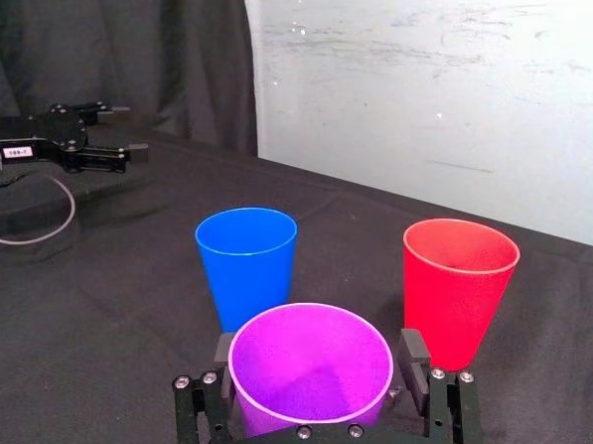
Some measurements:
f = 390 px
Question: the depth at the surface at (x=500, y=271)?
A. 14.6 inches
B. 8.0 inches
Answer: B

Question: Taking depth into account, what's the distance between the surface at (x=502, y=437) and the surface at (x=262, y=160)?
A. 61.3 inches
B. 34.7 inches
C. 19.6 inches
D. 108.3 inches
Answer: C

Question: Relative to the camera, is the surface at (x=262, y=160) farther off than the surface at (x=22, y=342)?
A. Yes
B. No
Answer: A

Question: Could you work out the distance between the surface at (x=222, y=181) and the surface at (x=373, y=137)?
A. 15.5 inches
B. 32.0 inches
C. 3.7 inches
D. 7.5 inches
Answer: A

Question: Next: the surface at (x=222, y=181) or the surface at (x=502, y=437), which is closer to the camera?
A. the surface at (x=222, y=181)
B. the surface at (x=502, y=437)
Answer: B

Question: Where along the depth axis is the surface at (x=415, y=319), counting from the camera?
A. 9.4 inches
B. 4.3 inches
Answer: A

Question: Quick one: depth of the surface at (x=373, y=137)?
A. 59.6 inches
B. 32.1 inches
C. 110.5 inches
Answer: B

